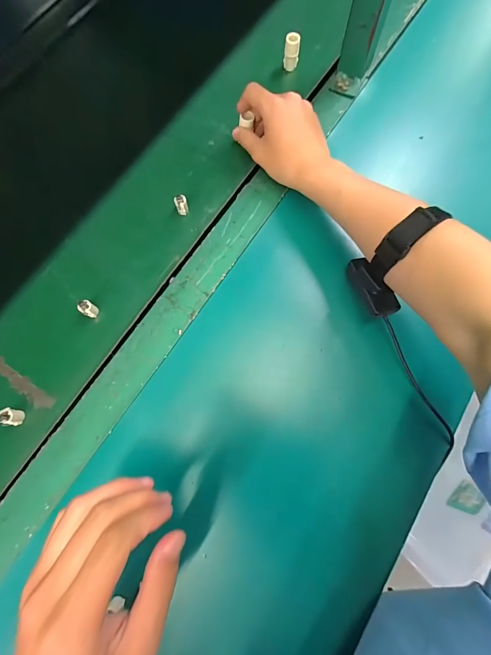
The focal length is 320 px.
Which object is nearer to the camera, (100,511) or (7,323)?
(100,511)

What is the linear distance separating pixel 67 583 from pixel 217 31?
895 millimetres

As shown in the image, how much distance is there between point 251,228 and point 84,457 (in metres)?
0.318

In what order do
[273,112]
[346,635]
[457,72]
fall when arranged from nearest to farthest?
1. [346,635]
2. [273,112]
3. [457,72]

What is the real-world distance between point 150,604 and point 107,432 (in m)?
0.185

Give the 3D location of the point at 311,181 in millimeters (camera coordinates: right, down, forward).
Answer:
(71, -158, 349)

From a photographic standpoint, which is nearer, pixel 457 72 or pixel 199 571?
pixel 199 571

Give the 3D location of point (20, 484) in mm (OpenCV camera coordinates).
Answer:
(-228, 158, 326)

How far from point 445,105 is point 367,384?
509 mm

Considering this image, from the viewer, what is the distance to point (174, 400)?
0.350 metres

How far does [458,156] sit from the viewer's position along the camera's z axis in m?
0.509

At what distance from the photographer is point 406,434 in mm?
340

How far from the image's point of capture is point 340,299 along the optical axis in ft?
1.233

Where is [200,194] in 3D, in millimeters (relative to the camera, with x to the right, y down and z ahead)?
(-60, -174, 423)

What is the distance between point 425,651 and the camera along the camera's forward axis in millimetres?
198

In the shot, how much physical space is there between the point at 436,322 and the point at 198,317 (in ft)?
0.779

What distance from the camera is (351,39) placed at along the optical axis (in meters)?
0.414

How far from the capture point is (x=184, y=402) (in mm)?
351

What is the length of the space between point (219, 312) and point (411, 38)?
1.863ft

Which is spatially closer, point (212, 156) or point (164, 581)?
point (164, 581)

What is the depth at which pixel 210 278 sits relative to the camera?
1.257ft

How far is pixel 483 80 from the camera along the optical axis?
1.702 feet

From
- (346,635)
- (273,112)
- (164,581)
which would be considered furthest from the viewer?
(273,112)
